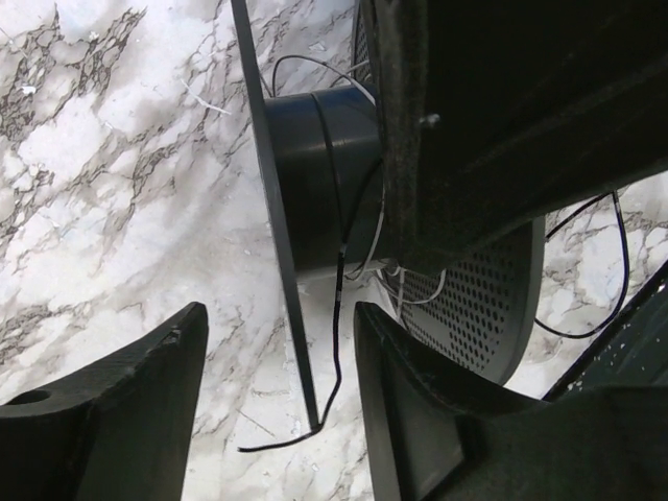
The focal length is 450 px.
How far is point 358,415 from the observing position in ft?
1.02

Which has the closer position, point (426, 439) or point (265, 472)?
point (426, 439)

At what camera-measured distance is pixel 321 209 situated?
0.558 ft

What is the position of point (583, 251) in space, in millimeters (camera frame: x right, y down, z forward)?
(171, 1, 321)

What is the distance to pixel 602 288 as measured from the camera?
323 mm

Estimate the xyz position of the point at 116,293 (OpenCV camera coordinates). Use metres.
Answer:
(-0.146, 0.029, 0.293)

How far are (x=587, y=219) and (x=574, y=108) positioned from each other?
0.926 ft

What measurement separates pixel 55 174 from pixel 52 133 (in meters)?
0.03

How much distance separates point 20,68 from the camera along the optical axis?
283mm

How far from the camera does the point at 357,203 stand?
17.2 centimetres

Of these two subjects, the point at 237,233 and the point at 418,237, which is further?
the point at 237,233

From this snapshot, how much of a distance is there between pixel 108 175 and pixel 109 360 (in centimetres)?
23.7

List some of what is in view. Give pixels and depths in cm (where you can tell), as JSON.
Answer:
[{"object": "thin black cable", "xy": [337, 305]}, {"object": "hub", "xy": [317, 177], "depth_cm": 16.8}]

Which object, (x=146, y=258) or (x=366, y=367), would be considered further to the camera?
(x=146, y=258)

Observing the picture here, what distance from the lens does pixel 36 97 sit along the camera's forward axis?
0.28 metres

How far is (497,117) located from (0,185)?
1.065 feet

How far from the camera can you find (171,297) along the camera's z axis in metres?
0.30

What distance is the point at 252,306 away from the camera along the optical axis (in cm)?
30.1
